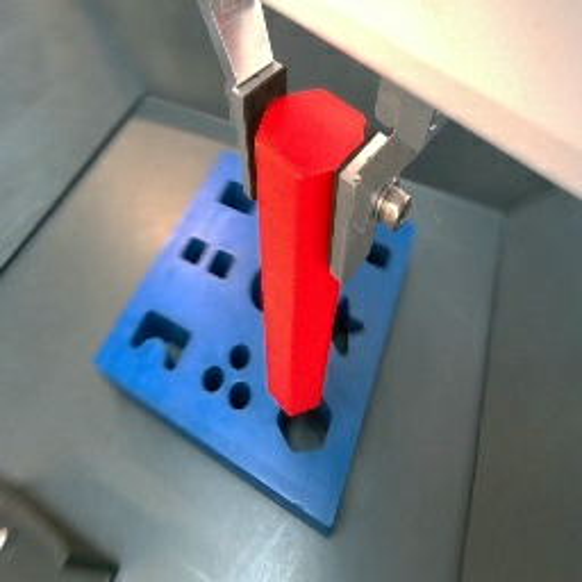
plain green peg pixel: Not in the image
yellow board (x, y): Yellow board not visible
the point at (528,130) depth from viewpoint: 67 millimeters
